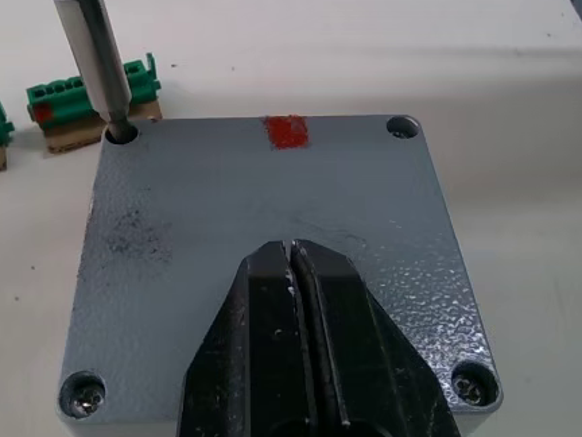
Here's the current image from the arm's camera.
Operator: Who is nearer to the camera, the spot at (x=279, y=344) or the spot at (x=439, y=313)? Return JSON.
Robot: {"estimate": "spot at (x=279, y=344)"}
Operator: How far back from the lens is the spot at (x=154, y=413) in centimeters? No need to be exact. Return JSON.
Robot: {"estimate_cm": 9}
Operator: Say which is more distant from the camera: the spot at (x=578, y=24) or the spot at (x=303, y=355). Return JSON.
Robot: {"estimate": "spot at (x=578, y=24)"}
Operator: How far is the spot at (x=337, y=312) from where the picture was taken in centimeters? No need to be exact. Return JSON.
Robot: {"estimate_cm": 8}
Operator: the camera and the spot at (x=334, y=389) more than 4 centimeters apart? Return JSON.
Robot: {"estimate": true}
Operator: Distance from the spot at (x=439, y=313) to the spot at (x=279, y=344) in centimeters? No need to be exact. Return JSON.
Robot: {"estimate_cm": 4}
